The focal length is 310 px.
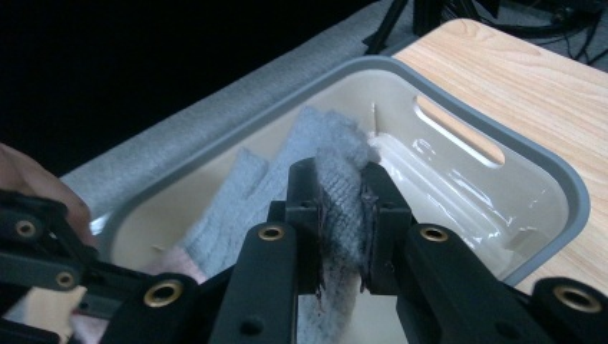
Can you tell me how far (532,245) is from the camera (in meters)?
0.199

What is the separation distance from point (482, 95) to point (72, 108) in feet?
3.921

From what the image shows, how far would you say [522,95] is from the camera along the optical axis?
12.19 inches

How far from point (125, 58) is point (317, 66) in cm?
68.6

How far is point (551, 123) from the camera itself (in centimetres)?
28.5

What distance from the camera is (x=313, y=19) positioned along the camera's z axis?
127.1 cm

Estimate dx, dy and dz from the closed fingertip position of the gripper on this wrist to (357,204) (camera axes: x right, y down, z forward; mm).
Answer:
(6, 2, -26)

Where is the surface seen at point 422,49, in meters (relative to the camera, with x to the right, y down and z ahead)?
(0.147, -0.151, 0.383)

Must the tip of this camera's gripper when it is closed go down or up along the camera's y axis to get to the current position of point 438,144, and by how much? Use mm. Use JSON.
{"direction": "up", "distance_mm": 29}

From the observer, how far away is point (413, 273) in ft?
0.222

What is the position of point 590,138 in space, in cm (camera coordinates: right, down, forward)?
(24.8, -2.9, 26.8)

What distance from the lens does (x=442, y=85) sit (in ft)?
1.124

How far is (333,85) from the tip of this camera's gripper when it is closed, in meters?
0.173

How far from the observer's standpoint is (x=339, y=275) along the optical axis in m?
0.085

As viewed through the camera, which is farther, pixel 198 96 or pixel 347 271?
pixel 198 96

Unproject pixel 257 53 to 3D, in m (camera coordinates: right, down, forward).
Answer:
(-0.184, -0.472, 1.246)

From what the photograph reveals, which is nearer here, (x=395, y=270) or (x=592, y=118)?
(x=395, y=270)

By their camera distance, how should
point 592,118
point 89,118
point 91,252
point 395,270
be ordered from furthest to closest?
1. point 89,118
2. point 592,118
3. point 91,252
4. point 395,270

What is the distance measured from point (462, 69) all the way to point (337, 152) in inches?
12.52

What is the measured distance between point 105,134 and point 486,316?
1.344 metres

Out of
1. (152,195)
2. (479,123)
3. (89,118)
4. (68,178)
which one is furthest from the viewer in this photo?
(68,178)

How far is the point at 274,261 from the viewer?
6.1 cm

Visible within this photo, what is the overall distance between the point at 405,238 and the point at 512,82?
0.333m

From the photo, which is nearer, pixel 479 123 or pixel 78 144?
pixel 479 123

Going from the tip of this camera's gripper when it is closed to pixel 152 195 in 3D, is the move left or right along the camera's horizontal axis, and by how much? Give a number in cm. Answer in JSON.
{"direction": "left", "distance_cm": 12.6}

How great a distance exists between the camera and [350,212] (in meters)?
0.084

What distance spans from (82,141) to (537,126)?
4.298 feet
